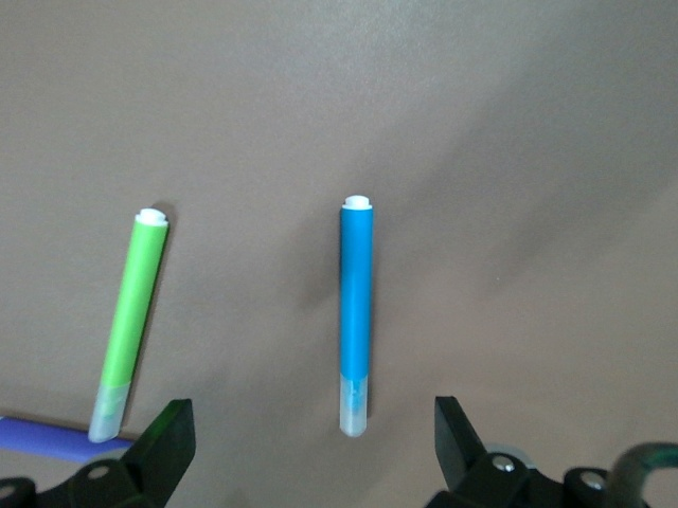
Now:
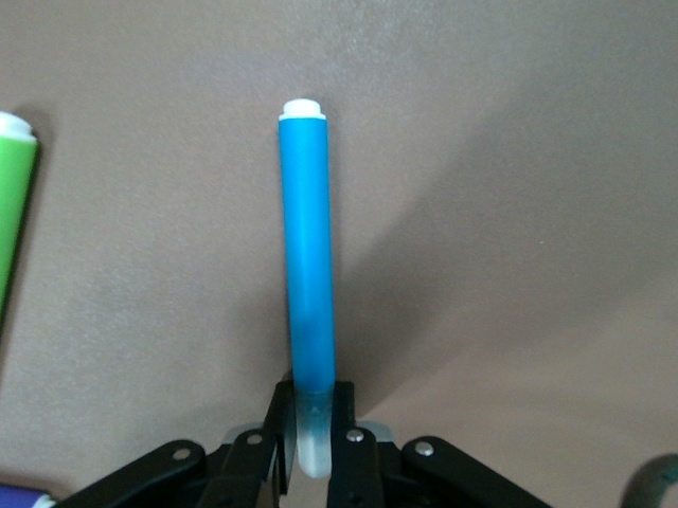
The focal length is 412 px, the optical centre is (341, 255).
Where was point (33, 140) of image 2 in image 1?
[166, 223]
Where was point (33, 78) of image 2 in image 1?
[165, 185]
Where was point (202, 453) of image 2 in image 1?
on the gripper
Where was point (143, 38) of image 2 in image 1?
[232, 157]
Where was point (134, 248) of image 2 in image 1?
[226, 286]
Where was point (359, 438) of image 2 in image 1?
on the gripper
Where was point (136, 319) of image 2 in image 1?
[227, 331]
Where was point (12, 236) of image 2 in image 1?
[153, 282]
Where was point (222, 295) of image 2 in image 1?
[283, 315]
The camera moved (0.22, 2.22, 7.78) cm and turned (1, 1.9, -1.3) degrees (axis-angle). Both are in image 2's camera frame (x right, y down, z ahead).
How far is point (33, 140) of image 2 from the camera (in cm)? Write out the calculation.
In image 1: (166, 223)
Lens distortion: small
With the camera's turn undone = (166, 223) rotated by (-1, -1.9, 1.3) degrees = (151, 226)
Disparity in x = 151 - 33 = 118 px
Pixels from centre = 151 - 341 = -190 px
Depth = (focal length * move right - pixels from centre * move ahead) / disparity = (412 * 0.22 - (-190) * 7.78) / 118 = (90.64 - (-1478.2)) / 118 = 1568.84 / 118 = 13.3 cm
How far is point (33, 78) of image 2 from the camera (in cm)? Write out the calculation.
In image 1: (165, 185)
Lens distortion: small
With the camera's turn undone = (165, 185) rotated by (-1, -1.9, 1.3) degrees = (151, 187)
Disparity in x = 151 - 33 = 118 px
Pixels from centre = 151 - 341 = -190 px
Depth = (focal length * move right - pixels from centre * move ahead) / disparity = (412 * 0.22 - (-190) * 7.78) / 118 = (90.64 - (-1478.2)) / 118 = 1568.84 / 118 = 13.3 cm
